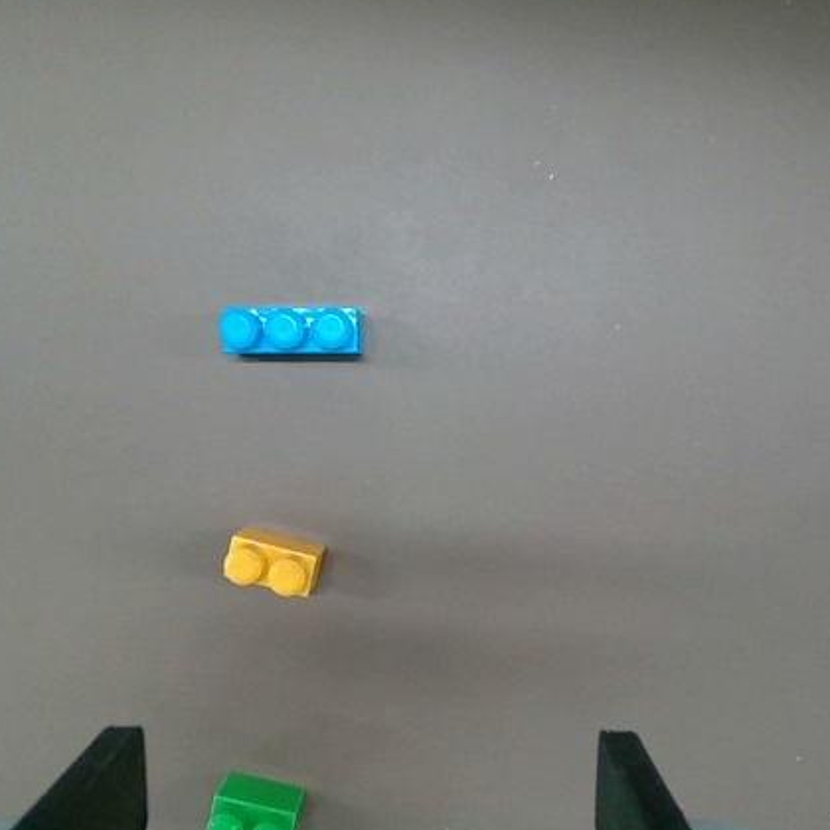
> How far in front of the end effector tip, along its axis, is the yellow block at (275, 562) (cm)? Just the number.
37.4
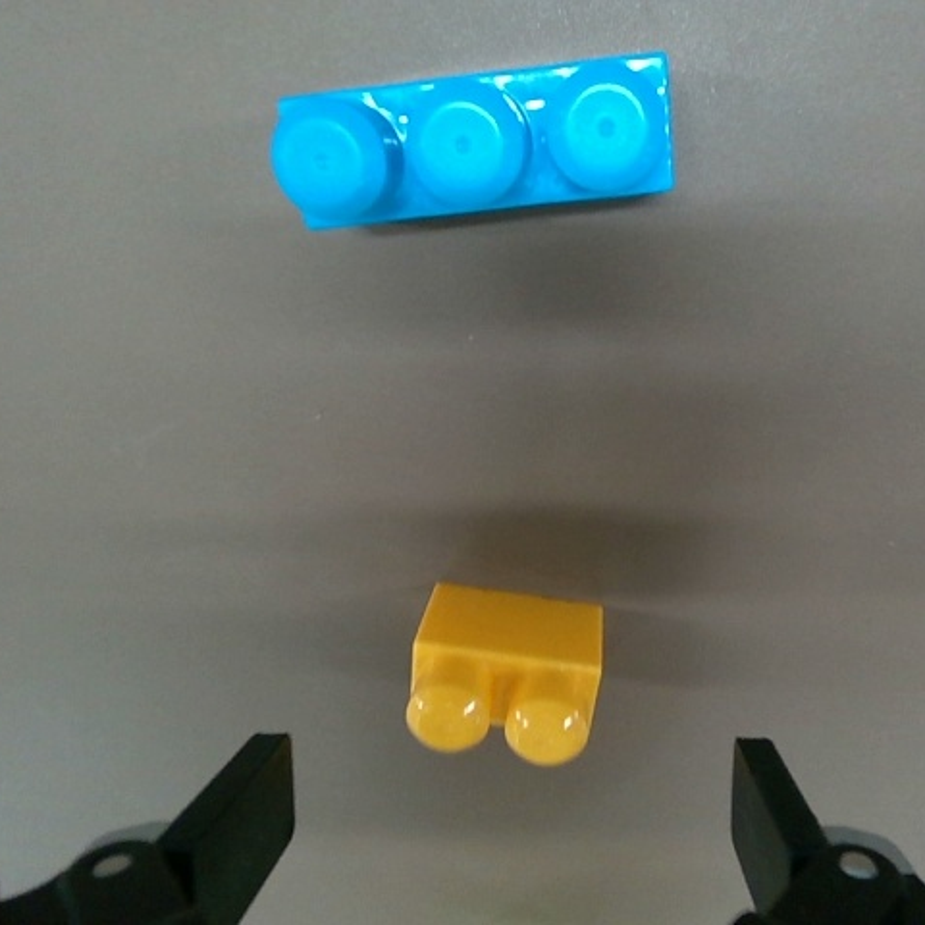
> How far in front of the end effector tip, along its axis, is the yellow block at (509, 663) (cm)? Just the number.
7.8
